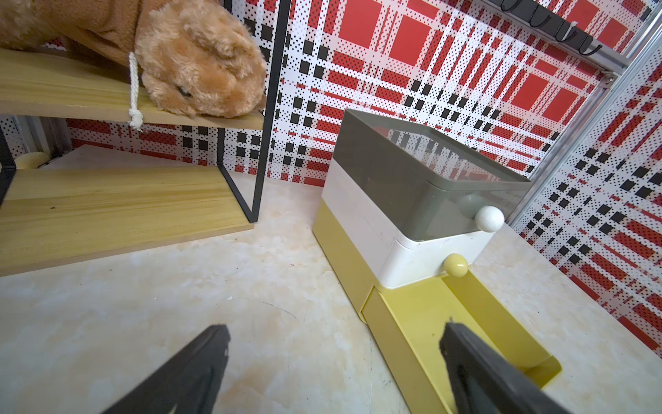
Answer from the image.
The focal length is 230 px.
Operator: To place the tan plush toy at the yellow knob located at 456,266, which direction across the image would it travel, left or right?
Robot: Right
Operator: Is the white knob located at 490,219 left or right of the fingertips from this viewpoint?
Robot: Right
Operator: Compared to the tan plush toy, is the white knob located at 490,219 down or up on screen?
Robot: Down
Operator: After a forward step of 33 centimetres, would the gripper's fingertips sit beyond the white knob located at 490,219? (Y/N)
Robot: Y
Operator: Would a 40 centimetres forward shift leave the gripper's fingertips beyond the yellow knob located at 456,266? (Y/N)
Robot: Y
